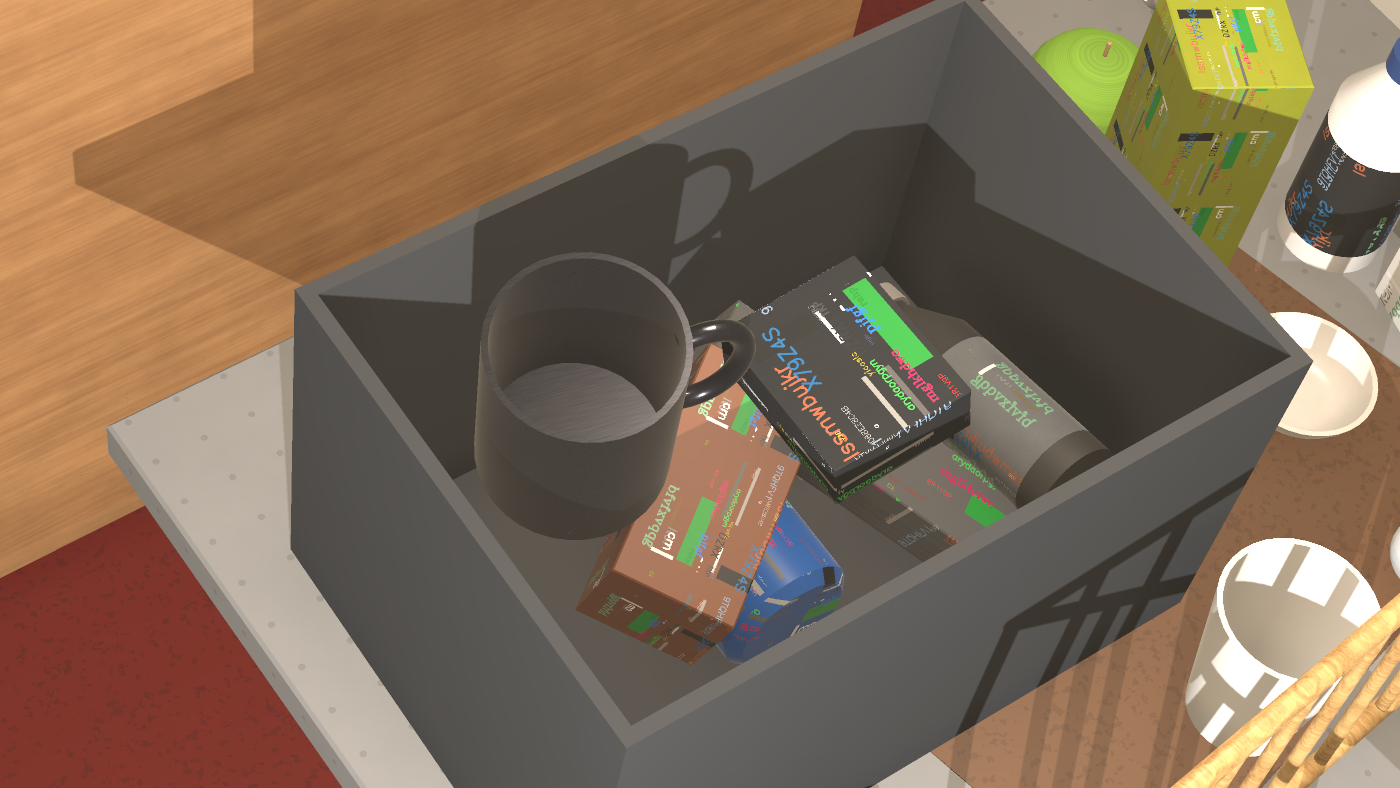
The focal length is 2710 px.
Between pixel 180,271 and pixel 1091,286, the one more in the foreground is pixel 1091,286.
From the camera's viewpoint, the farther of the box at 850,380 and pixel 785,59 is pixel 785,59.
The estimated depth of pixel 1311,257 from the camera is 1.55 m.
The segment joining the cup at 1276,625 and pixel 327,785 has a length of 0.83 m.
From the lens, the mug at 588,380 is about 1.26 m away.
